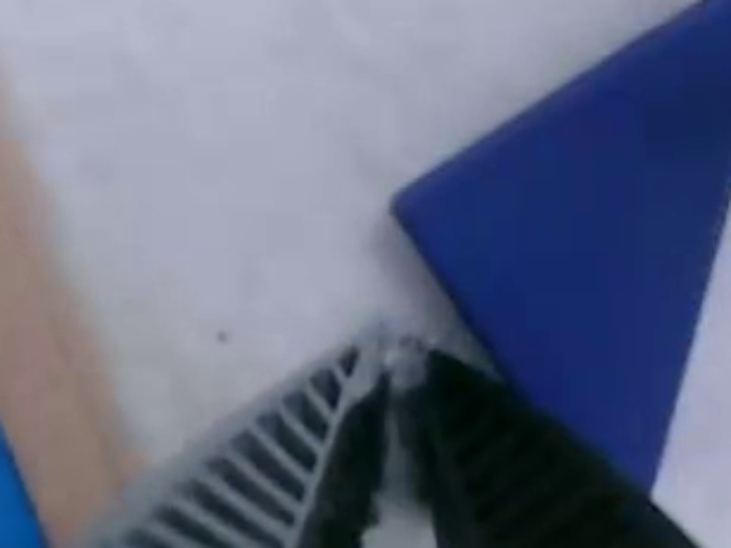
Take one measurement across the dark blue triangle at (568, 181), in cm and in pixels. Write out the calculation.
Physical size ≈ 2.9 cm
Edges: (458, 152), (724, 224)
Size in pixels = √((724 − 458)² + (224 − 152)²) = 276 px
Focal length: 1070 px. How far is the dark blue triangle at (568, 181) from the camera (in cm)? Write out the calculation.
Depth = focal length × physical size ÷ size in pixels = 1070 × 2.9 ÷ 276 = 11.2 cm
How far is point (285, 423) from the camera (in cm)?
10.6
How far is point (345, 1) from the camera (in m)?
0.110
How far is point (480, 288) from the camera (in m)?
0.109
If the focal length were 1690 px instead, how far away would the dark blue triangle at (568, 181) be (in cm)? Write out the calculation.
Depth = focal length × physical size ÷ size in pixels = 1690 × 2.9 ÷ 276 = 17.8 cm
